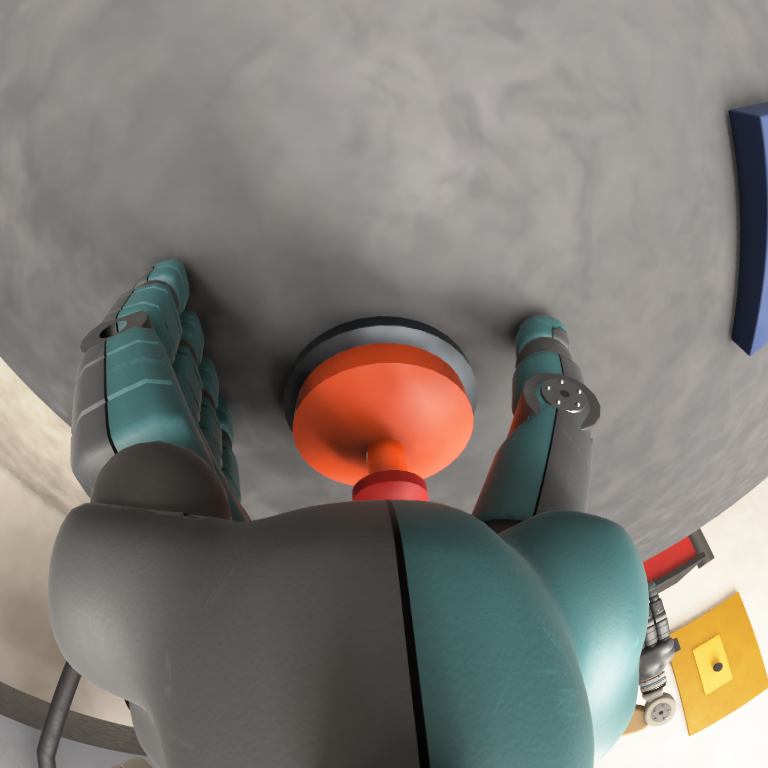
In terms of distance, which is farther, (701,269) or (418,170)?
(701,269)

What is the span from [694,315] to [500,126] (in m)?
0.204

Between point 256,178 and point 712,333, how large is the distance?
33.9 centimetres

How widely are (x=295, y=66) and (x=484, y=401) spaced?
0.212 m

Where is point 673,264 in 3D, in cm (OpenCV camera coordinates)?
(18.5, -7.7, 15.8)

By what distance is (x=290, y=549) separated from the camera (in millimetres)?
30

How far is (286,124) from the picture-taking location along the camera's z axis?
11.2 cm

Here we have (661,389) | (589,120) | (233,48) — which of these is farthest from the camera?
(661,389)

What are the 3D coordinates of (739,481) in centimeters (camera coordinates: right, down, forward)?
(77.8, 21.3, 45.0)

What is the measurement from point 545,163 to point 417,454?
0.163 m

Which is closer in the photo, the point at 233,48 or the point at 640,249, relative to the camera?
the point at 233,48

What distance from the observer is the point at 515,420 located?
0.407 feet

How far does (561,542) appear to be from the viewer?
46 mm

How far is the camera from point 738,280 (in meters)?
0.162

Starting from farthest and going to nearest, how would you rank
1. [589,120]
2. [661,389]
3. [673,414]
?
[673,414] > [661,389] > [589,120]

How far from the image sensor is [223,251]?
0.476 feet

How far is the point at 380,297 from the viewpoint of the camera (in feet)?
0.553

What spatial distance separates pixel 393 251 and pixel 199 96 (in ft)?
0.386

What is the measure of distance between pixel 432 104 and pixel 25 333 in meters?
0.290

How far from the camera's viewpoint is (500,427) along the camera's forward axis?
23.7 cm

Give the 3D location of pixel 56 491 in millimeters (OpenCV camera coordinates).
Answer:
(-2580, 847, 1770)

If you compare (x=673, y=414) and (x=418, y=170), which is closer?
(x=418, y=170)

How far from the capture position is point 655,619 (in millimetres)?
406
